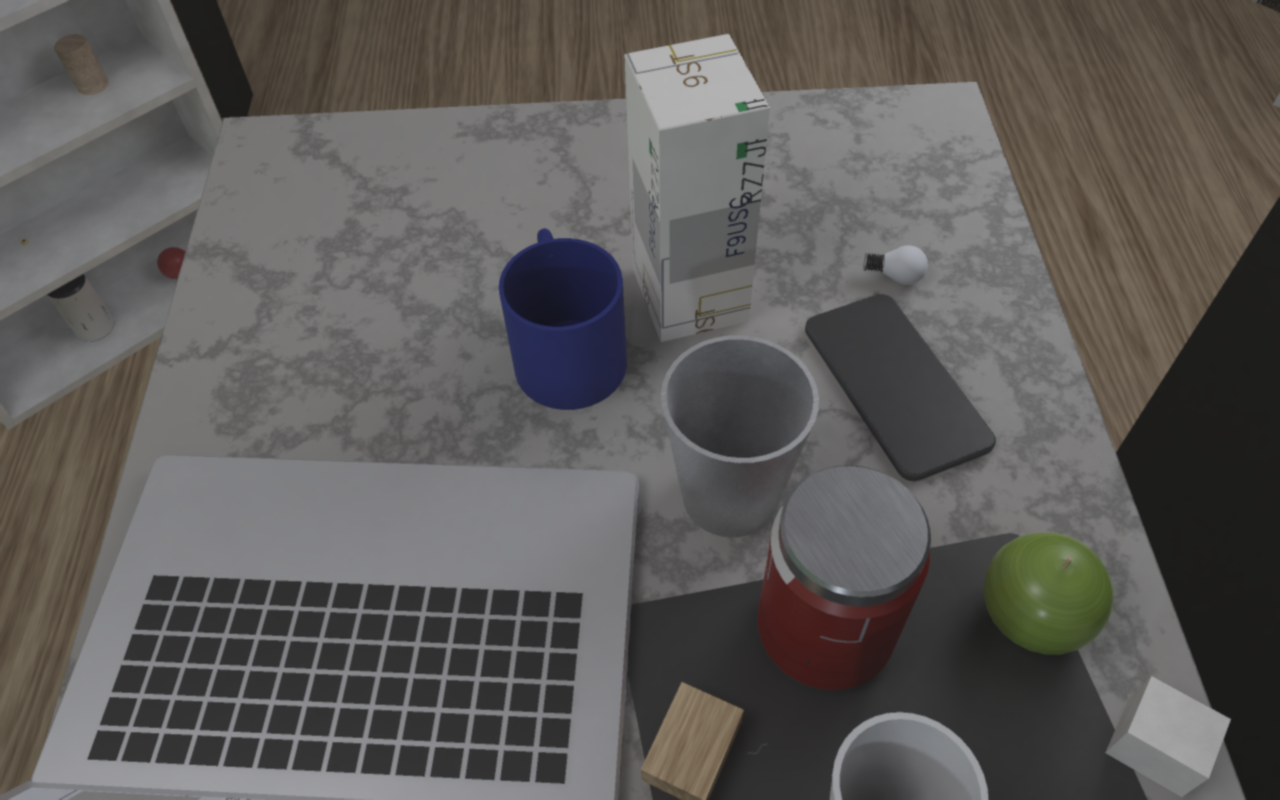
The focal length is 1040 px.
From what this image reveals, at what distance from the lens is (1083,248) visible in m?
1.931

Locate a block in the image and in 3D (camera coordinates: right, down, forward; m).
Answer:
[692, 744], at (0.028, 0.186, 0.562)

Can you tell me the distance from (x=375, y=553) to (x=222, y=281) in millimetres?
286

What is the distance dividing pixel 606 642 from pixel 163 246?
1.646 meters

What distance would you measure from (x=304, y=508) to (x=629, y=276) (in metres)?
0.291

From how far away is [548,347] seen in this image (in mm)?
663

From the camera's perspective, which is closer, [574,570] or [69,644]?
[574,570]

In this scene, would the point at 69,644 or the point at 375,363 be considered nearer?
the point at 375,363

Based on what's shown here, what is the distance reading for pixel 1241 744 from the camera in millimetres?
1181

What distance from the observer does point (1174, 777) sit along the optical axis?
550 millimetres

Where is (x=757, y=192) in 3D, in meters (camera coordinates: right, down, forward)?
(0.074, -0.131, 0.657)

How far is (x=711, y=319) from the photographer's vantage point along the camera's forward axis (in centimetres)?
74.6

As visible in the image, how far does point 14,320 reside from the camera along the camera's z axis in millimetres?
1811

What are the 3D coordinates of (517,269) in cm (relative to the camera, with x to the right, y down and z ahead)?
(-8.1, -8.7, 69.3)

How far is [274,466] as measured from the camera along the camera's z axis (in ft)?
2.236

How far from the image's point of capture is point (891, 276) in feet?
2.518

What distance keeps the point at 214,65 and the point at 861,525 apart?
1.985 metres

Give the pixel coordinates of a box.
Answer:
[694,182]

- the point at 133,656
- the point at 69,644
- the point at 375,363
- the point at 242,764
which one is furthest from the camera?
the point at 69,644
